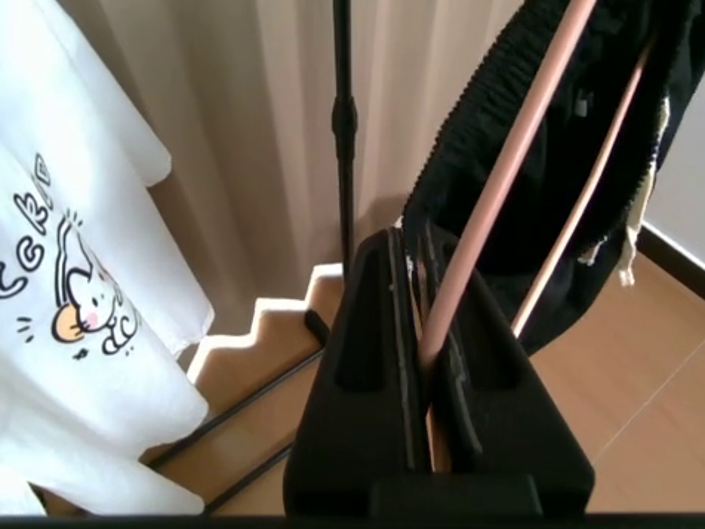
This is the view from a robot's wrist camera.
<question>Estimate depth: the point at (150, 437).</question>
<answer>31.2in</answer>
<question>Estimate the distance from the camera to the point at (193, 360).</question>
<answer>51.0in</answer>
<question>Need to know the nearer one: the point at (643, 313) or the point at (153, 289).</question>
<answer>the point at (153, 289)</answer>
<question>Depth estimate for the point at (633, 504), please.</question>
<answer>42.4in</answer>
